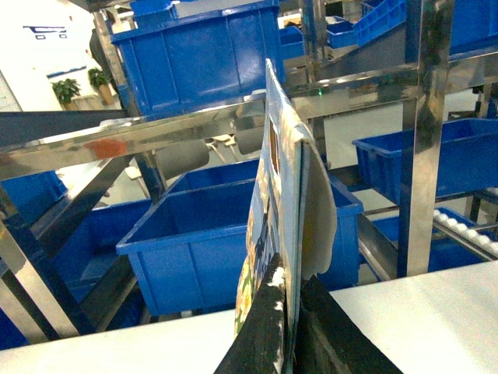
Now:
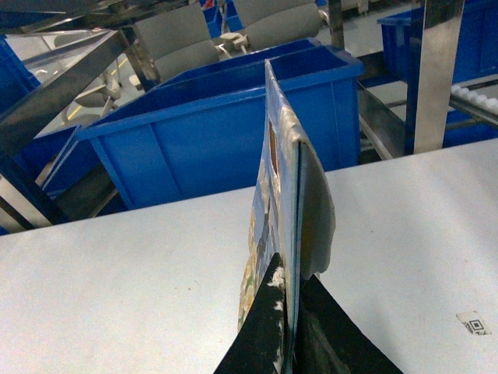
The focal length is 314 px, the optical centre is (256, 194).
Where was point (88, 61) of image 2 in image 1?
[108, 167]
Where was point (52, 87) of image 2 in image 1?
[80, 194]
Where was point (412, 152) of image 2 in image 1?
[406, 274]
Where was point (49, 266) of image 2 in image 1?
out of view
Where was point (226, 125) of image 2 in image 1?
hidden
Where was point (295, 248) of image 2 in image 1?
on the gripper
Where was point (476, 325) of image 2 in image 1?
out of view
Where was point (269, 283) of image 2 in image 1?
on the gripper
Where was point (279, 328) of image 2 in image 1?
on the gripper
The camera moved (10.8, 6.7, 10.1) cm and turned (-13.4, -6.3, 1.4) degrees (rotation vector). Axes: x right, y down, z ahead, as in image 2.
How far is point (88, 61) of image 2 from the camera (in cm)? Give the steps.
Same point in image 1: (108, 167)
Lens distortion: small
With the camera's turn undone = (108, 167) rotated by (13.4, 6.3, -1.4) degrees = (141, 96)
Parallax in x = 141 - 88 = 53 px
Pixels from centre = 141 - 256 = -115 px
Depth = (focal length * move right - pixels from centre * move ahead) / parallax = (314 * 10.8 - (-115) * 10.1) / 53 = (3391.2 - (-1161.5)) / 53 = 4552.7 / 53 = 85.9 cm
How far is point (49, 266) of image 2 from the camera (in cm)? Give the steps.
Same point in image 1: out of view, so can't triangulate
Depth ~ 47.3 cm
